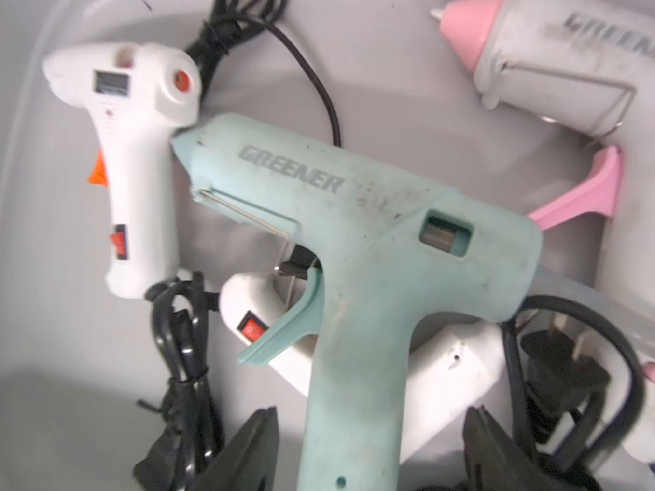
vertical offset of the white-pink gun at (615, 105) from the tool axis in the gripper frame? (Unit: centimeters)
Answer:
7.6 centimeters up
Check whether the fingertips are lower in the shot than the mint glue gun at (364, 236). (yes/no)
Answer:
yes
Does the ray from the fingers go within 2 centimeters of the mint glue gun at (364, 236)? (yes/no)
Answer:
no
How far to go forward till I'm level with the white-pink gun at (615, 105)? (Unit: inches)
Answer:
2.7 inches
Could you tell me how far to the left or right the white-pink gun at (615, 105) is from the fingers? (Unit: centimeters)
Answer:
9.2 centimeters to the right
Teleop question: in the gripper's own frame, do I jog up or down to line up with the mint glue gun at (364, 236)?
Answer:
up
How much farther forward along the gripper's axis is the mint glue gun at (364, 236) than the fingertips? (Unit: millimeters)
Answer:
42 millimeters
